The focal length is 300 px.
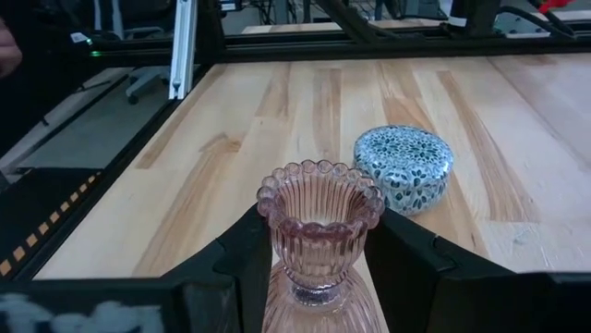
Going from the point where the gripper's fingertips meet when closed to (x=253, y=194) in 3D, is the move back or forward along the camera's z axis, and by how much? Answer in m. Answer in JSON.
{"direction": "forward", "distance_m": 0.118}

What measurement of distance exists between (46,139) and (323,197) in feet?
8.392

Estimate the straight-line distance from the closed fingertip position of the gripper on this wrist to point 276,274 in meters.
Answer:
0.030

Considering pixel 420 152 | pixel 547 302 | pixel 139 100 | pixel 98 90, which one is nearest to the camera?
pixel 547 302

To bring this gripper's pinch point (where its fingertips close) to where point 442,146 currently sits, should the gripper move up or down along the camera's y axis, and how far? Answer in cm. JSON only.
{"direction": "up", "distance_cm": 3.0}

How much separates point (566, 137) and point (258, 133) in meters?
0.268

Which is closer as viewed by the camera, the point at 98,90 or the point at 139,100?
the point at 139,100

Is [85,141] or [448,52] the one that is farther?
[85,141]

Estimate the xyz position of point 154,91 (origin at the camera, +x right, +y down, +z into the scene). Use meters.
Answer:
(-1.149, -0.611, 2.477)

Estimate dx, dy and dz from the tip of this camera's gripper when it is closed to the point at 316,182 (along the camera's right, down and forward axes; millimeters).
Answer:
(-2, -12, 2)

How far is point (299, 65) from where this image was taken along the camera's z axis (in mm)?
413

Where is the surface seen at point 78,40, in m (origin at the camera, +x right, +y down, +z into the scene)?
(-0.339, -0.197, 0.470)

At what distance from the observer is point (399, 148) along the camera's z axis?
193mm

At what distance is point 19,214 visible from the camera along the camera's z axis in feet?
4.767

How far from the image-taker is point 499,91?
318mm

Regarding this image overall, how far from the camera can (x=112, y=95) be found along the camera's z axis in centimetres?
247.5

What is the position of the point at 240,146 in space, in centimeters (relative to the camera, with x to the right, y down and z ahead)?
(-4.9, -1.7, 27.7)

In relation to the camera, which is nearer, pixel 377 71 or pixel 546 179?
pixel 546 179

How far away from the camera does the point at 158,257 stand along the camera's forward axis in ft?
0.623

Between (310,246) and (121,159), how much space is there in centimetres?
25.1

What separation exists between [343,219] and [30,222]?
1.822 metres

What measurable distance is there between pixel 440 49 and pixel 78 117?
2592mm

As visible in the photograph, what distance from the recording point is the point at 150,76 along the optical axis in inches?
97.40

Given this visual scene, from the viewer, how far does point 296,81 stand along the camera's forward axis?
373 millimetres

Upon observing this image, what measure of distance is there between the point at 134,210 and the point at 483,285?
0.231 m

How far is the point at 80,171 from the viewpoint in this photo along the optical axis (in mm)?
1672

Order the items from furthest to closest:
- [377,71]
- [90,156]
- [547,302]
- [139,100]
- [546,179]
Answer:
1. [139,100]
2. [90,156]
3. [377,71]
4. [546,179]
5. [547,302]
